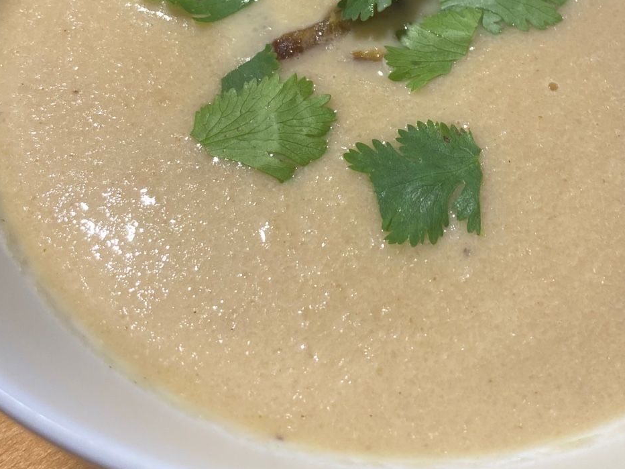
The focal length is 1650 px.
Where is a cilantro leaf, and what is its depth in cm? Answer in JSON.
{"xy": [265, 124], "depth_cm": 24.8}
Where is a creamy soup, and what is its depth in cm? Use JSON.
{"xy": [555, 113], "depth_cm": 25.2}
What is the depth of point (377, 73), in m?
0.257
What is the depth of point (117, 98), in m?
0.255
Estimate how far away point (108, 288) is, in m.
0.238
